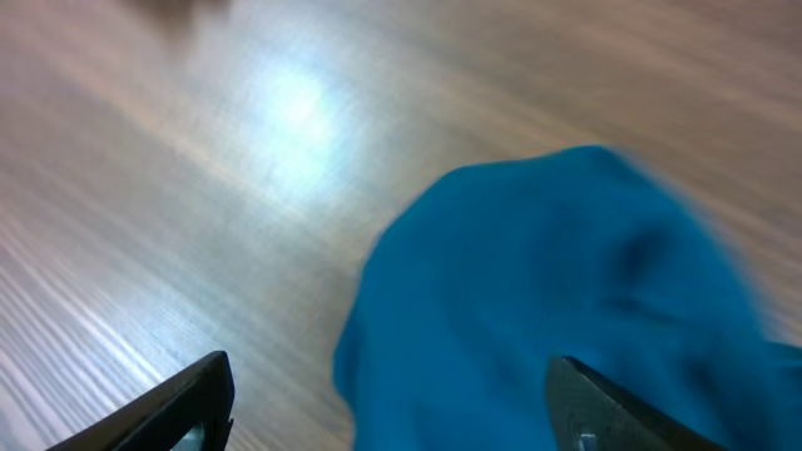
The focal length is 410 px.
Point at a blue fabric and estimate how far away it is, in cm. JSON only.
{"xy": [544, 261], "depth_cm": 24.2}
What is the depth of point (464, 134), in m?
0.265
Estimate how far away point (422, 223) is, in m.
0.260
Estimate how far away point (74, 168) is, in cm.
32.4
